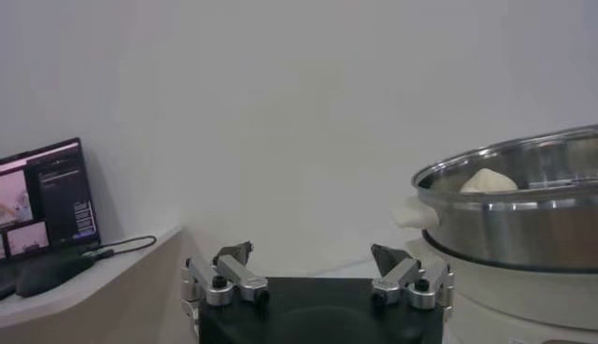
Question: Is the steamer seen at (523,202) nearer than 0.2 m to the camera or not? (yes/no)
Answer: no

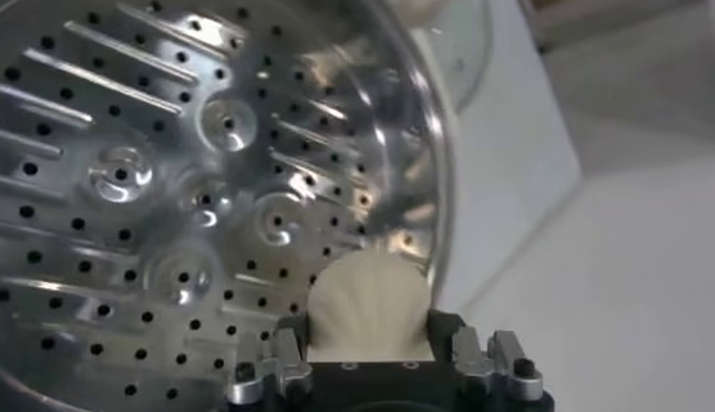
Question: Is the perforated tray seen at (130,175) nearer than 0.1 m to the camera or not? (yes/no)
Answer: no

